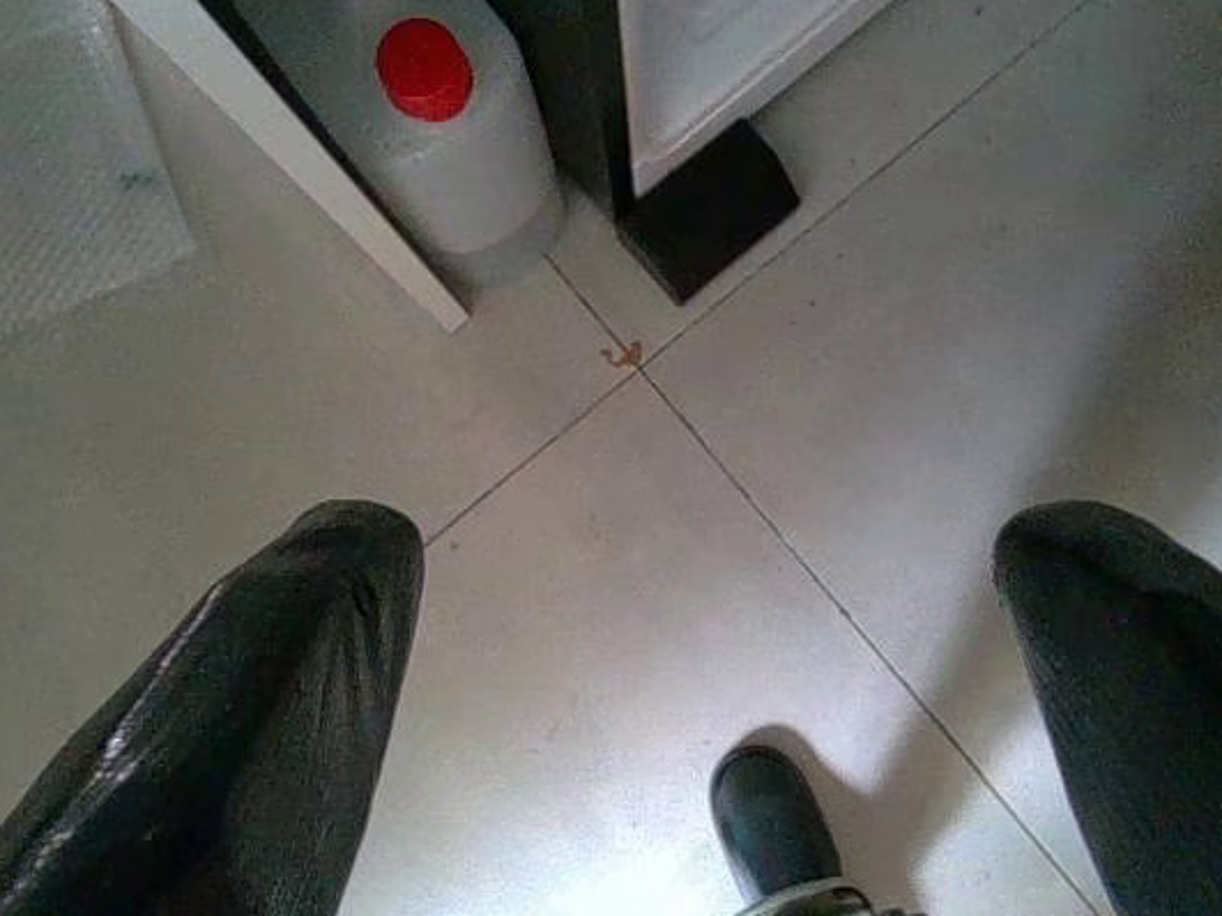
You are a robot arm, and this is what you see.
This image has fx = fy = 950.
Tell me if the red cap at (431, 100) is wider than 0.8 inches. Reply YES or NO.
YES
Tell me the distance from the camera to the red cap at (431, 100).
17.7 inches
